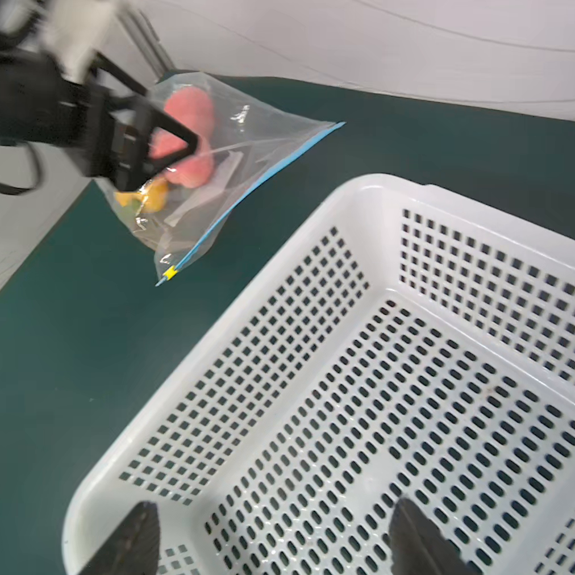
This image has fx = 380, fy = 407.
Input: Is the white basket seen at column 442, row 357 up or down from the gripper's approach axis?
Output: Down.
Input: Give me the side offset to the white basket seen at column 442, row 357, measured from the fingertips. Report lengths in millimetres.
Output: Right by 150 millimetres.
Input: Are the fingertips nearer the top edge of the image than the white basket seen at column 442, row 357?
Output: No.
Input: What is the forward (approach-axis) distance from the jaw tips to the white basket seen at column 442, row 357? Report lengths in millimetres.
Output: ~210 millimetres.
